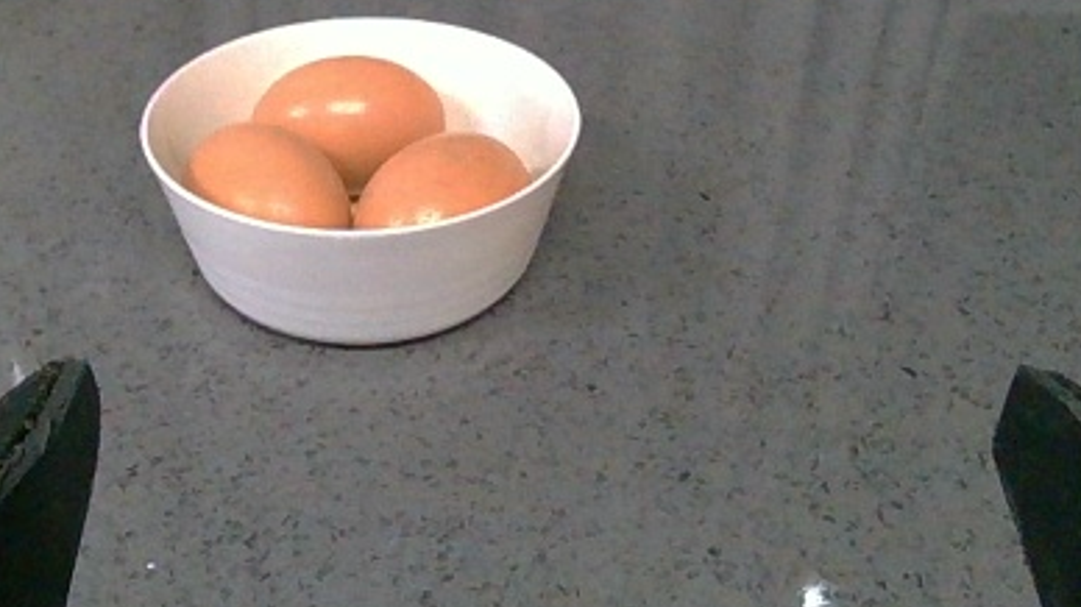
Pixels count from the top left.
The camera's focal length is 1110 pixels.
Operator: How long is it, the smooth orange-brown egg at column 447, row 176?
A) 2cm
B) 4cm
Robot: B
